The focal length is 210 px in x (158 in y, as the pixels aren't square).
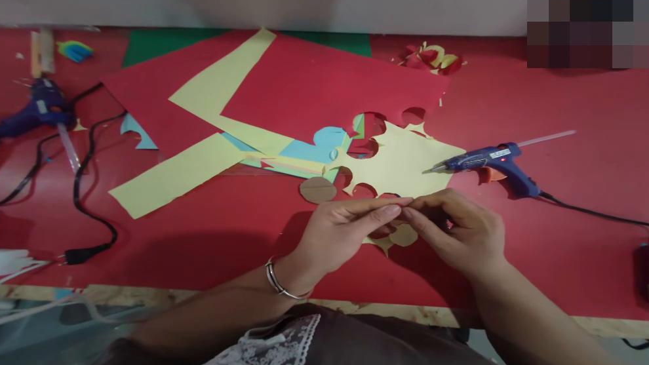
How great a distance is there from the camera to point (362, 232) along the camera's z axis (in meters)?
0.19

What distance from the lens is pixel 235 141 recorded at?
0.33 m

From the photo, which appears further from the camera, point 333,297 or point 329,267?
point 333,297

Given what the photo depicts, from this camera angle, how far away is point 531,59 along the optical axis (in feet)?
1.08

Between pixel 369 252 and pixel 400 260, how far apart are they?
4.7cm

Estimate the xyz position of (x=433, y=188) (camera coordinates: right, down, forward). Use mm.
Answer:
(157, 11, 284)

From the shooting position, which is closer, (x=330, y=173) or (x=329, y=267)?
(x=329, y=267)

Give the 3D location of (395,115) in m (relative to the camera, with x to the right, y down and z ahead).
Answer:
(0.108, -0.134, 0.311)

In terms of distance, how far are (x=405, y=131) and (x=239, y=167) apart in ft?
0.85

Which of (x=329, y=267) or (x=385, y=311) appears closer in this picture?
(x=329, y=267)

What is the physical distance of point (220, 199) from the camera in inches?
12.44

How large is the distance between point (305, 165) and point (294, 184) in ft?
0.13

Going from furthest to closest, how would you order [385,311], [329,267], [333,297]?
1. [333,297]
2. [385,311]
3. [329,267]

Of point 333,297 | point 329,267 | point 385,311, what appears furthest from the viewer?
point 333,297

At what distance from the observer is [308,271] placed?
19.5 centimetres

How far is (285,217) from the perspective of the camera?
0.978ft

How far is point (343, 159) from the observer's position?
0.29m

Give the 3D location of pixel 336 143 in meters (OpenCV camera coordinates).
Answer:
(0.019, -0.076, 0.310)

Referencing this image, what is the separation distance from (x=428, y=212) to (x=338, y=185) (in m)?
0.13

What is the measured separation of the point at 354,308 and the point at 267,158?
301mm

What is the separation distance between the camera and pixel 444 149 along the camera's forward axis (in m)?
0.30

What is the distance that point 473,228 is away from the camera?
0.568 feet

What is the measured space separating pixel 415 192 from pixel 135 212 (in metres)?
0.41
